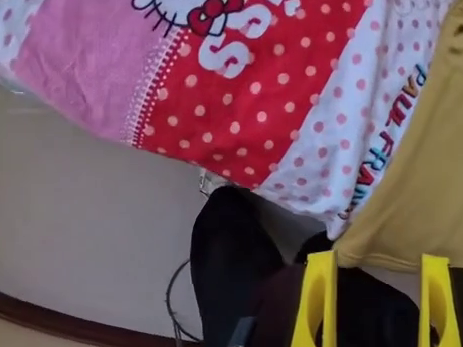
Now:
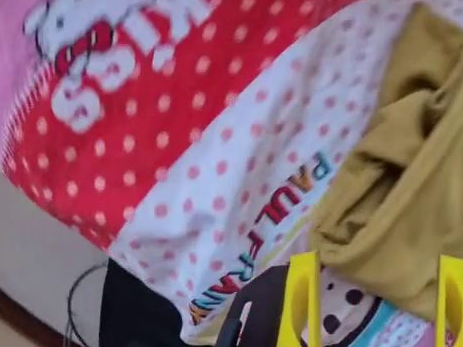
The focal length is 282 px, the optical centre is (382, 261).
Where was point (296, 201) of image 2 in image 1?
[409, 106]
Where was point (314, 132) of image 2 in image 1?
[411, 48]
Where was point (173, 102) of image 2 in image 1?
[311, 40]
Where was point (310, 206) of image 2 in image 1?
[418, 109]
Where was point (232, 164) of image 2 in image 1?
[366, 81]
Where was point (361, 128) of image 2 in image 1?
[437, 40]
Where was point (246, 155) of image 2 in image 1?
[373, 73]
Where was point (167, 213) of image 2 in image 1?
[324, 129]
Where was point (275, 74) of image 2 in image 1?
[377, 8]
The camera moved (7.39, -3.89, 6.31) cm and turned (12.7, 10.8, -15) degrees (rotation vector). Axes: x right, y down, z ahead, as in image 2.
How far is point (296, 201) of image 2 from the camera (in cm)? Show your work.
Match in image 1: (409, 106)
Lens distortion: too large to triangulate
Depth by eye ≈ 20.9 cm
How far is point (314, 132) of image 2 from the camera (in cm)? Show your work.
Match in image 1: (411, 48)
Lens distortion: too large to triangulate
Depth by eye ≈ 19.0 cm
